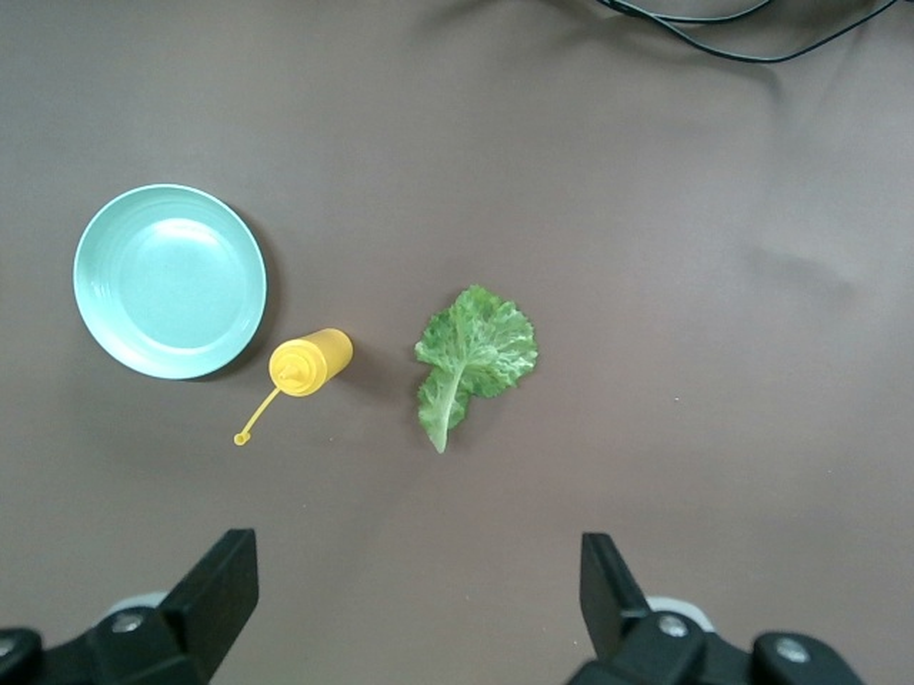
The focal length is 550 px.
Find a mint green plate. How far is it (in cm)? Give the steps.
Position in the image: (169, 274)
Endpoints: (170, 186), (170, 377)
Size in pixels = 377 − 186 = 191 px
Physical size ≈ 19.7 cm
Depth = focal length × physical size ÷ size in pixels = 550 × 19.7 ÷ 191 = 56.7 cm
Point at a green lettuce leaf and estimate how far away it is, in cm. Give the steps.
Position in the image: (477, 343)
Endpoints: (418, 402), (518, 310)
Size in pixels = √((518 − 418)² + (402 − 310)²) = 136 px
Physical size ≈ 14.3 cm
Depth = focal length × physical size ÷ size in pixels = 550 × 14.3 ÷ 136 = 57.8 cm
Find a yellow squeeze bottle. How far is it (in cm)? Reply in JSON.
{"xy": [306, 363], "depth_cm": 44.7}
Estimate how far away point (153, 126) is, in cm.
57.2
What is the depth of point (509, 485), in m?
0.613
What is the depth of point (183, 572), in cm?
62.5
